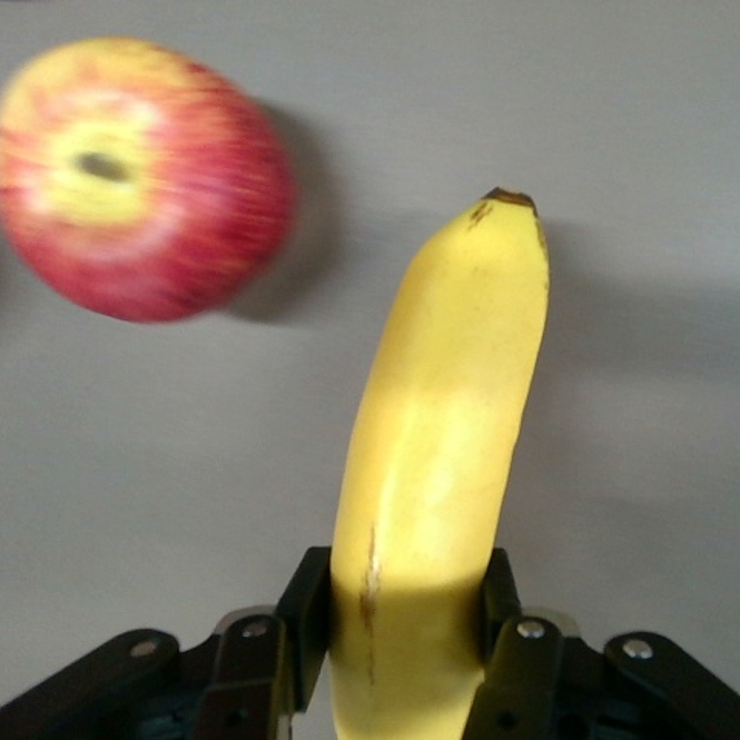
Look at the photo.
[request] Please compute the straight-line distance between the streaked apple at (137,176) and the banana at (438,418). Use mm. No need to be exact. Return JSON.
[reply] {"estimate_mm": 94}
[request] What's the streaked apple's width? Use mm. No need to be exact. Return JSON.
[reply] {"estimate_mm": 70}
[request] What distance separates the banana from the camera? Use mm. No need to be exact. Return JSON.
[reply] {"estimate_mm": 128}
